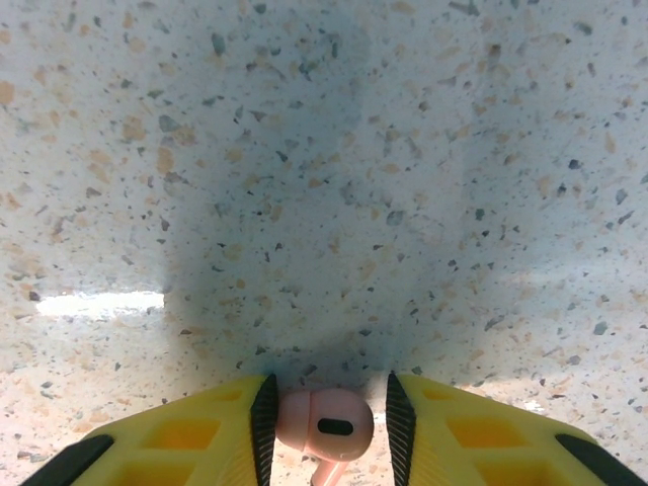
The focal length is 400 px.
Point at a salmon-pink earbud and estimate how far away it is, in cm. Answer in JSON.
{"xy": [326, 419], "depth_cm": 8.4}
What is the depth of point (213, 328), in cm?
8.5
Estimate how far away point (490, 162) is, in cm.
7.7
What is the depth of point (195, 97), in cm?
6.7
